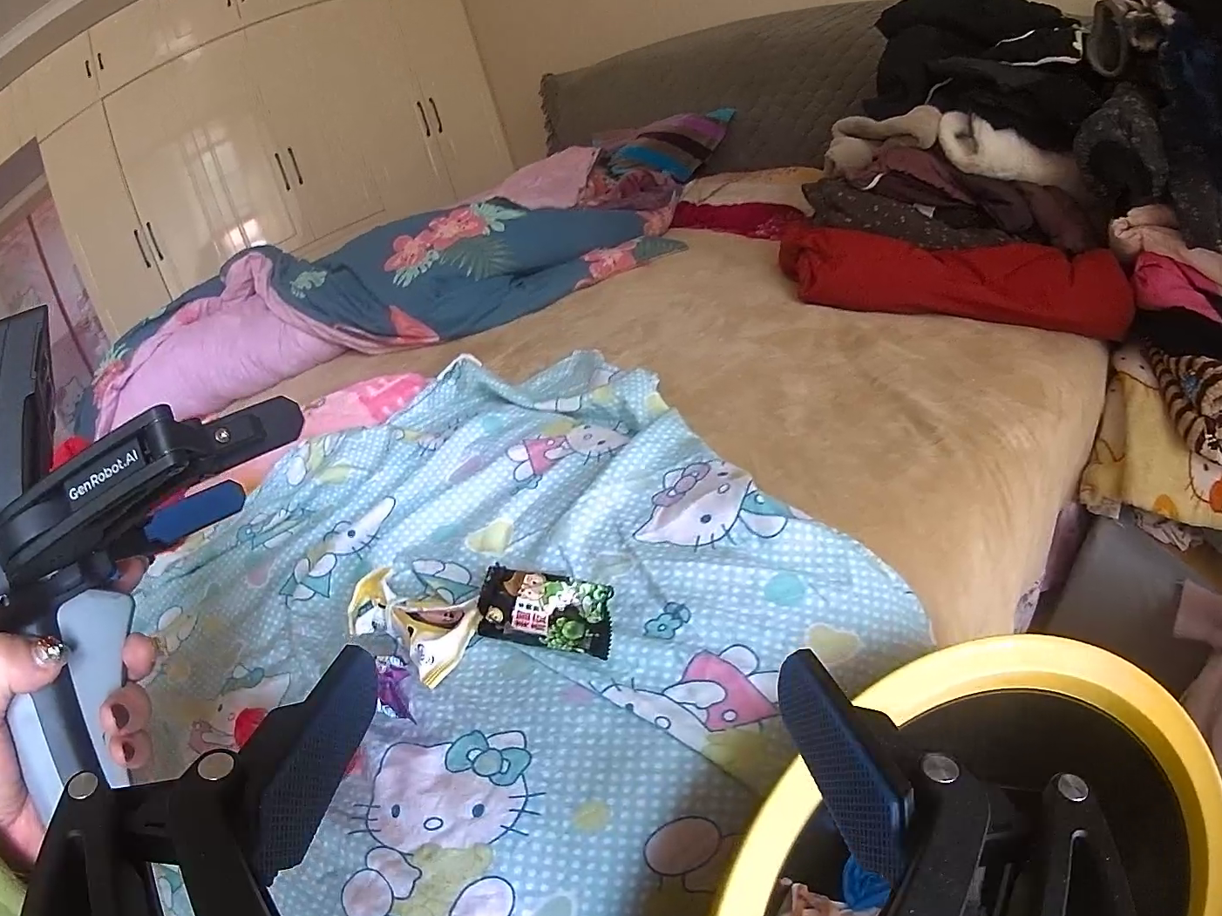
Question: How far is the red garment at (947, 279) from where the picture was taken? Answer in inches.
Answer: Roughly 20.0 in from the viewpoint.

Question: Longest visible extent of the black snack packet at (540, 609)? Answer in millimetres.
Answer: Probably 77 mm.

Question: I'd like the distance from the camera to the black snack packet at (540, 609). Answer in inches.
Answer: Estimated at 11.9 in.

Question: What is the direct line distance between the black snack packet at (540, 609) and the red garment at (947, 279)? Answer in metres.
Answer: 0.630 m

